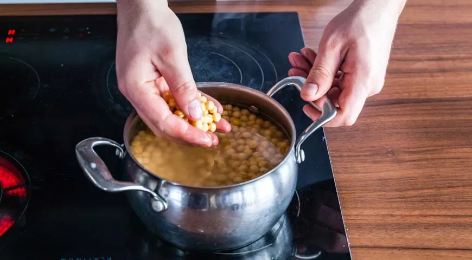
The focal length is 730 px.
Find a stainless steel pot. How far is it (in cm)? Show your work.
Position in the image: (210, 204)
Opposite edges: (95, 184), (333, 115)
Size in the image = sqrt((333 - 95)^2 + (184 - 115)^2) = 248 px
Real size: about 27.5 cm
Depth = focal length * real size / size in the image = 730 * 27.5 / 248 = 80.9 cm
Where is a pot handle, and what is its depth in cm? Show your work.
Position in the image: (103, 173)
Opposite edges: (76, 145), (164, 209)
Size in the image = sqrt((164 - 76)^2 + (209 - 145)^2) = 109 px
Real size: about 11.7 cm
Depth = focal length * real size / size in the image = 730 * 11.7 / 109 = 78.4 cm
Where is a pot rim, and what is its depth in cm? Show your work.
Position in the image: (208, 86)
Opposite edges: (125, 146), (294, 125)
Size in the image = sqrt((294 - 125)^2 + (146 - 125)^2) = 170 px
Real size: about 20.4 cm
Depth = focal length * real size / size in the image = 730 * 20.4 / 170 = 87.6 cm
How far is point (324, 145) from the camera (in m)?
0.995
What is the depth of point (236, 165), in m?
0.865
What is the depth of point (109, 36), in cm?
117.8
